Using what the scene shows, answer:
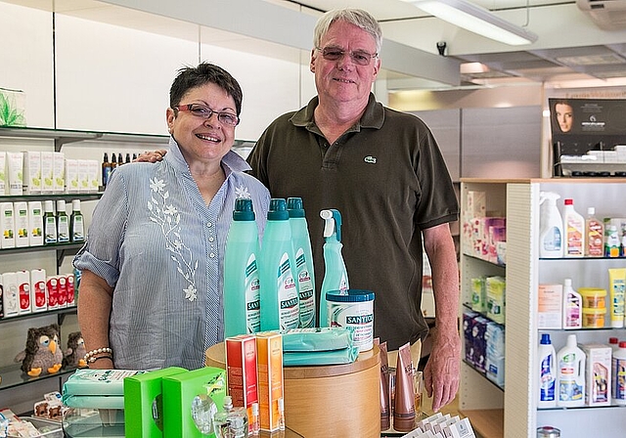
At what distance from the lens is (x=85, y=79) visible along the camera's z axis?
447cm

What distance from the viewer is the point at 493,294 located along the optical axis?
16.8 ft

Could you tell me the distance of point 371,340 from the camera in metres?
1.54

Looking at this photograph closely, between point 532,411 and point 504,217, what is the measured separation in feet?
4.62

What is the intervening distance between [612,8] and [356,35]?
425 centimetres

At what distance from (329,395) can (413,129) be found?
1345mm

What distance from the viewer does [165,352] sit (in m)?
2.07

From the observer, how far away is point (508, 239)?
4816 mm

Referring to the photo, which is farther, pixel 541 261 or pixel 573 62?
pixel 573 62

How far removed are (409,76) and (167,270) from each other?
552 cm

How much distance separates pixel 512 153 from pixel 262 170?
19.5 feet

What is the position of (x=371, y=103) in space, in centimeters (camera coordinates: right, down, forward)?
(20, -40, 257)

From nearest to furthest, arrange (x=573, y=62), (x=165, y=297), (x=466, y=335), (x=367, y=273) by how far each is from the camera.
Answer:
(x=165, y=297) → (x=367, y=273) → (x=466, y=335) → (x=573, y=62)

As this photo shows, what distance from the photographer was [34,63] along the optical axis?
4184mm

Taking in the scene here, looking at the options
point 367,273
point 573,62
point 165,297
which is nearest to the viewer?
point 165,297

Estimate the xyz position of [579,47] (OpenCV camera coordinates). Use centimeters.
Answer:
(252, -162, 695)

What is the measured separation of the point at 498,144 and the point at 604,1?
2624 millimetres

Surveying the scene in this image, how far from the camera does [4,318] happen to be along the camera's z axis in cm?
402

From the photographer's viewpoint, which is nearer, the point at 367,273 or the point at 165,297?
the point at 165,297

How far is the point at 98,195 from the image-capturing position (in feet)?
15.0

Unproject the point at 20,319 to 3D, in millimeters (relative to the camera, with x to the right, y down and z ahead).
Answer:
(-1648, 564, 4137)

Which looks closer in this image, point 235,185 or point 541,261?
point 235,185

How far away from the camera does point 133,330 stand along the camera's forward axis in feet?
6.88
